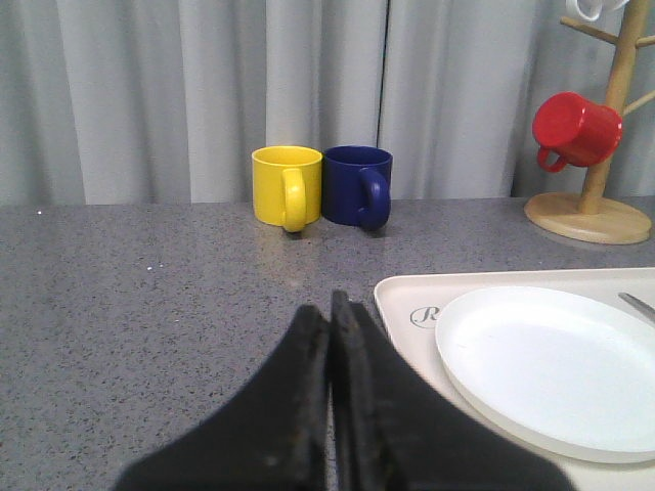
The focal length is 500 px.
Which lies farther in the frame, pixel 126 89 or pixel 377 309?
pixel 126 89

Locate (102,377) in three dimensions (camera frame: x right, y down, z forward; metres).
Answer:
(-0.165, 0.113, 0.369)

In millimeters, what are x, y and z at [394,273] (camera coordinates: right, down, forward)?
(69, 53, 523)

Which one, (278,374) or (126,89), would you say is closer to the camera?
(278,374)

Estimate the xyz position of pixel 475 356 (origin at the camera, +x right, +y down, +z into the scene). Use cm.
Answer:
(11.6, 10.6, 39.9)

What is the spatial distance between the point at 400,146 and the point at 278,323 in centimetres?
34.9

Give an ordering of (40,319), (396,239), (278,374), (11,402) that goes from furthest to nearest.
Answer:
1. (396,239)
2. (40,319)
3. (11,402)
4. (278,374)

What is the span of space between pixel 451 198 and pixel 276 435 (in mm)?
694

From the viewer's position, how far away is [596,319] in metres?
0.430

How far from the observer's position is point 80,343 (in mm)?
405

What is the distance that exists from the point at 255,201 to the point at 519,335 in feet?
1.166

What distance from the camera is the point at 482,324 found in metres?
0.437

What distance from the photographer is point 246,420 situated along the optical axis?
0.070 metres

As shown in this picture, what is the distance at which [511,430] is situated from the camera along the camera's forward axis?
0.324m

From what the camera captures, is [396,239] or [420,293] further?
[396,239]

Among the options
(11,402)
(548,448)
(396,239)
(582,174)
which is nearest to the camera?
(548,448)

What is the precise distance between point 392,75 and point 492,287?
1.041 feet

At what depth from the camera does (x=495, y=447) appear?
0.209ft

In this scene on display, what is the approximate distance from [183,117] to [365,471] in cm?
64.6

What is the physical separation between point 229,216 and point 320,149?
15.7cm

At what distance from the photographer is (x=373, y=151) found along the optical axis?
0.664 metres

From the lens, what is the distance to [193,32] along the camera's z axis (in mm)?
602

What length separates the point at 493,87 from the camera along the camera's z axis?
0.668 meters
